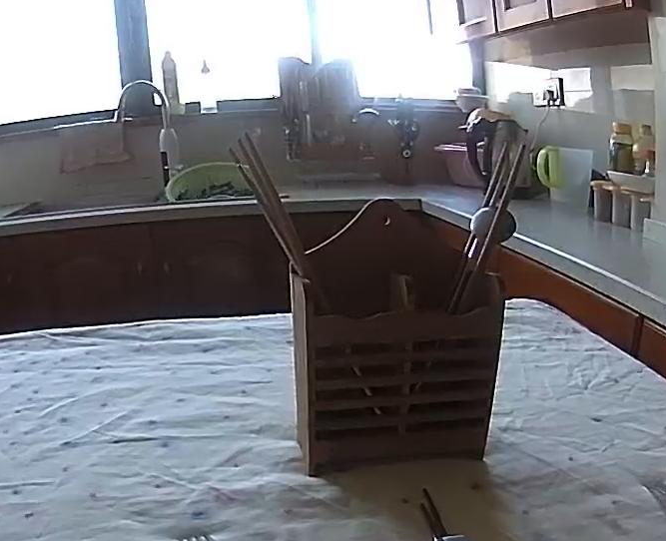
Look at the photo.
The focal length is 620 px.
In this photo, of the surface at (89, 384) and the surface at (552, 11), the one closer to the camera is the surface at (89, 384).
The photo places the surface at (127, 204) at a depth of 1.79 m.
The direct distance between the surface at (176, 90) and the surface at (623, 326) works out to 1.65 m.
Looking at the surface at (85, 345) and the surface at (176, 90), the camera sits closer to the surface at (85, 345).
